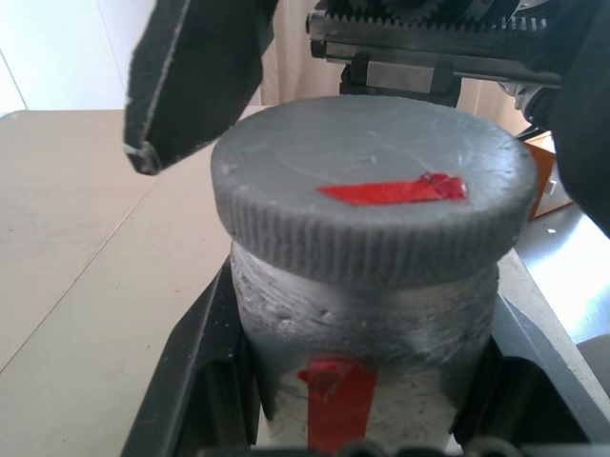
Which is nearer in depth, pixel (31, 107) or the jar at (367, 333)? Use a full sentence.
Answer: Between the jar at (367, 333) and pixel (31, 107), the nearer to the camera turns out to be the jar at (367, 333).
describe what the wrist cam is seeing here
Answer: A cylindrical container with a ribbed screw-on cap sits close to the camera, with dark gripper parts around it. There are strips of tape on the cap and on the body. Behind it is a beige surface with a seam running across it, and a patch of shiny floor shows at the right.
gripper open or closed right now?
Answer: It's open, with its dark fingers spread to either side of the container.
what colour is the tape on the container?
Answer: The tape is red.
